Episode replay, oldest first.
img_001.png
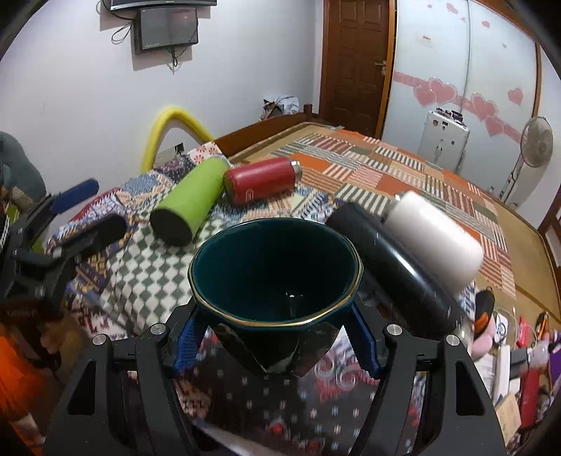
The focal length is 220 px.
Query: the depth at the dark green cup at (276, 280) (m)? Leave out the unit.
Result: 0.142
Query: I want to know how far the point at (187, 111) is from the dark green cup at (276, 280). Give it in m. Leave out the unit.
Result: 1.461
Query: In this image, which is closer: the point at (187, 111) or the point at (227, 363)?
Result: point at (227, 363)
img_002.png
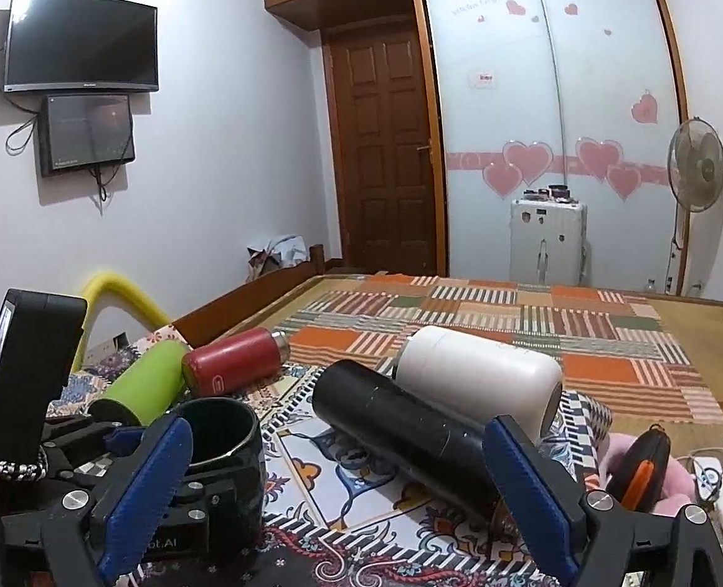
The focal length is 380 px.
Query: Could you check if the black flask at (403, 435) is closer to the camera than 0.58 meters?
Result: yes
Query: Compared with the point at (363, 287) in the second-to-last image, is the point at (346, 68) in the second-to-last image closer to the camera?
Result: no
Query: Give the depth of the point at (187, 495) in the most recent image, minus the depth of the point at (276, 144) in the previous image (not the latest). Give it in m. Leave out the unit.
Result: -0.876
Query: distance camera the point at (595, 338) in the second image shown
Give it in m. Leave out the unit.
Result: 0.876
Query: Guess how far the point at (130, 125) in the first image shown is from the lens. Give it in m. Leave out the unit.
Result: 0.915
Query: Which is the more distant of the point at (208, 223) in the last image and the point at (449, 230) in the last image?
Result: point at (449, 230) in the last image
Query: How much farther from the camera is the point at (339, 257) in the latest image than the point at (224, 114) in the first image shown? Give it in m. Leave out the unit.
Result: 1.753
